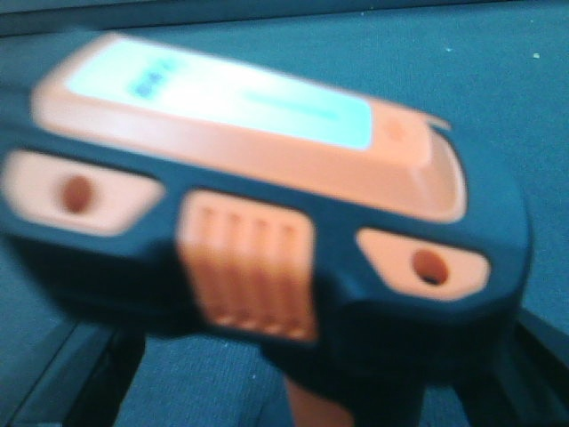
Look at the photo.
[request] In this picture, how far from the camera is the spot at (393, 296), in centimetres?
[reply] 5 centimetres
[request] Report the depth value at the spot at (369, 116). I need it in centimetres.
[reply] 7 centimetres
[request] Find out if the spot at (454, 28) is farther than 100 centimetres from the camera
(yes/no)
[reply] No
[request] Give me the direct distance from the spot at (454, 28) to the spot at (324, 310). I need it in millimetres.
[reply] 617 millimetres
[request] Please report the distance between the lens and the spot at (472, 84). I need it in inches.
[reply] 18 inches
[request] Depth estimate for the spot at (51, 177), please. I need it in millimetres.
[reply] 56 millimetres
